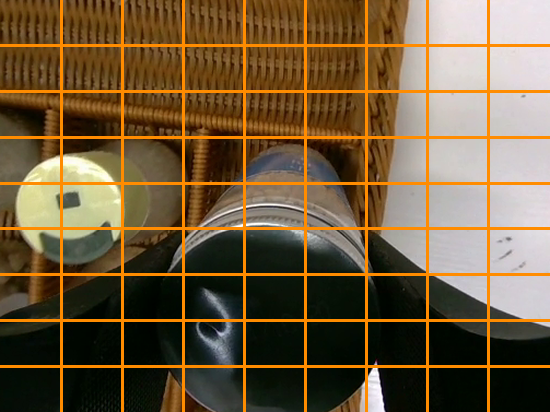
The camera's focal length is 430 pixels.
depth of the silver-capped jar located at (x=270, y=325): 105 mm
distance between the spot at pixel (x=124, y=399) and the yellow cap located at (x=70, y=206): 113 mm
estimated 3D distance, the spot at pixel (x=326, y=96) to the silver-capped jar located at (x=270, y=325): 208 mm
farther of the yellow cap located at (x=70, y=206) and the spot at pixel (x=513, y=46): the spot at pixel (x=513, y=46)
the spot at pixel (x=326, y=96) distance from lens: 283 mm
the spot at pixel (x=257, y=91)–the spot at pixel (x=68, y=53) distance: 127 mm
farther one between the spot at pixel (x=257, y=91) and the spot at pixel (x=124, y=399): the spot at pixel (x=257, y=91)
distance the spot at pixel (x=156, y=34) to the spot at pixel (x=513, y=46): 244 mm
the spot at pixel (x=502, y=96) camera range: 290 mm
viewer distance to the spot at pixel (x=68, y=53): 281 mm
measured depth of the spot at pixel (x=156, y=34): 279 mm
